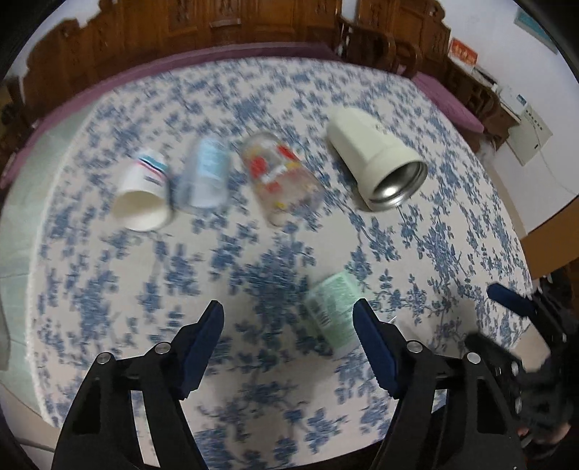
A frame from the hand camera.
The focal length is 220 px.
Q: Order the surface at (170, 318) and the surface at (444, 206) by distance to the camera: which is closest?
A: The surface at (170, 318) is closest.
Q: Quick one: depth of the surface at (417, 103)? No need to be exact.
A: The camera is 44 centimeters from the surface at (417, 103).
Q: The surface at (198, 404) is it farther from camera than the surface at (449, 299)? Return a boolean.
A: false
Q: The surface at (240, 311) — depth? No need to be exact.
A: Somewhere near 21 centimeters.
Q: Where along the depth axis is the surface at (131, 231), counting from the camera? No need to be exact.
A: Approximately 22 centimeters.
